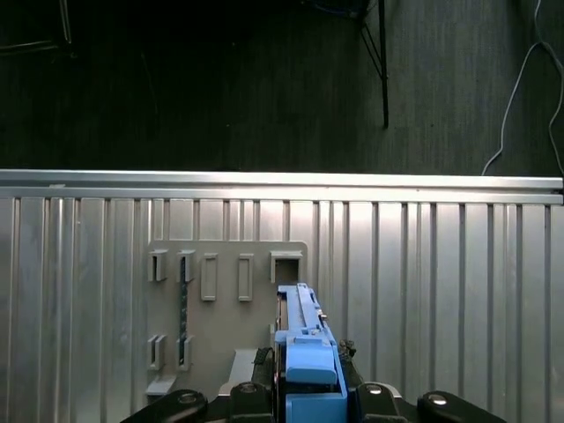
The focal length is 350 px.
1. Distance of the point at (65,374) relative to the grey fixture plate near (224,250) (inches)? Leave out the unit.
10.5
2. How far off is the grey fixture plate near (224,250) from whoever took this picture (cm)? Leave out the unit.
44.8
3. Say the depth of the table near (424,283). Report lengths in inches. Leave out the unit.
18.2
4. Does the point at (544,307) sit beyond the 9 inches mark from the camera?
Yes.
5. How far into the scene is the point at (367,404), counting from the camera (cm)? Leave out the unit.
10.1
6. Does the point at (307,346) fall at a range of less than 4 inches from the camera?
No.
